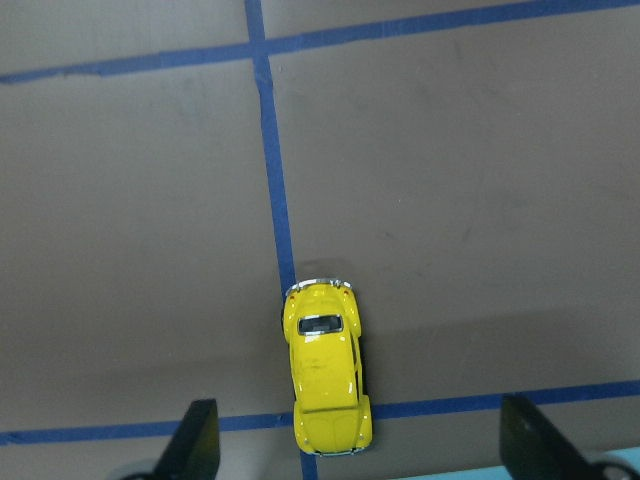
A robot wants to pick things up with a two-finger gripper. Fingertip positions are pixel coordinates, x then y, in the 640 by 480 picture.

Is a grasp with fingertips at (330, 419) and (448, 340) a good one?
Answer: No

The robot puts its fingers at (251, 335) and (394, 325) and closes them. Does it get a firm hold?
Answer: Yes

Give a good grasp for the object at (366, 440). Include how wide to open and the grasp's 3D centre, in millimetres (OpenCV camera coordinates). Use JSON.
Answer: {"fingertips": [[278, 367], [378, 357]], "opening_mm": 62, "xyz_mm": [1, 78, 286]}

